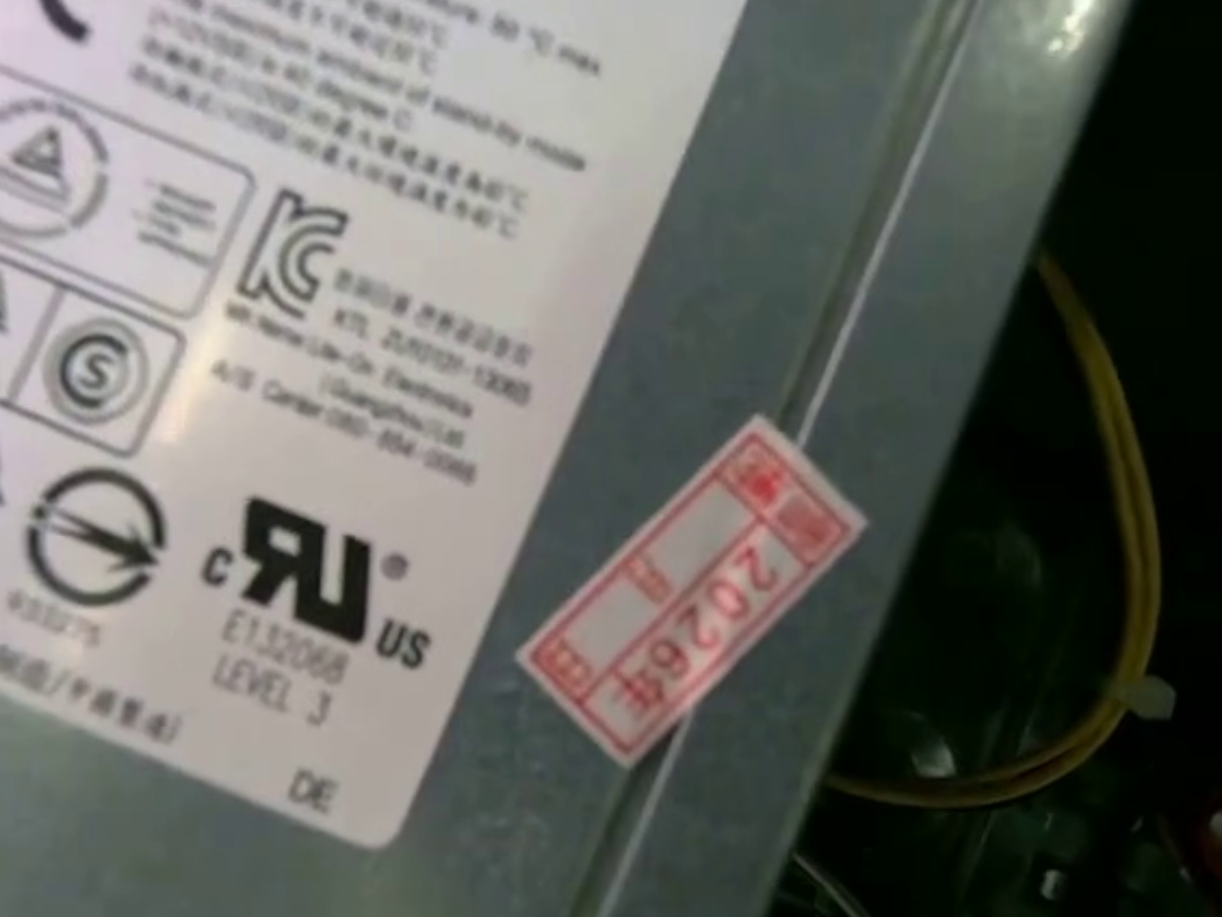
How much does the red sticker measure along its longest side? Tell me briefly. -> Maybe 1.5 centimeters.
